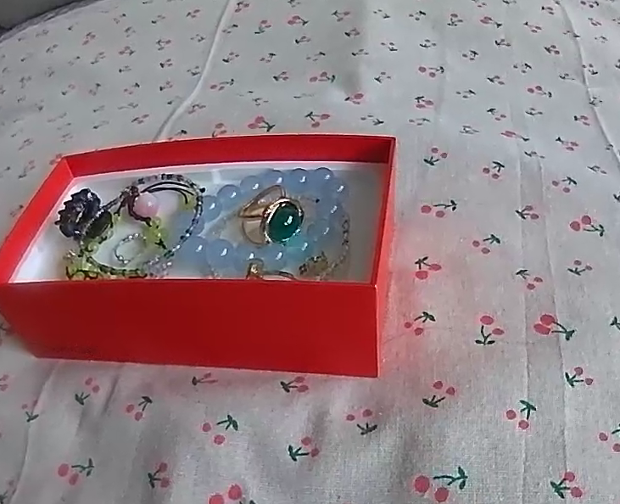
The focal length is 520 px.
| pixel [534, 18] vs pixel [529, 310] nearer | pixel [529, 310] |
| depth reading for pixel [353, 450] (m) | 0.183 |
| closest to lens, pixel [252, 435] or pixel [414, 227] | pixel [252, 435] |
| pixel [310, 337] vs pixel [519, 267] farther | pixel [519, 267] |
| pixel [519, 267] ↔ pixel [534, 18] distance (m) | 0.282 |
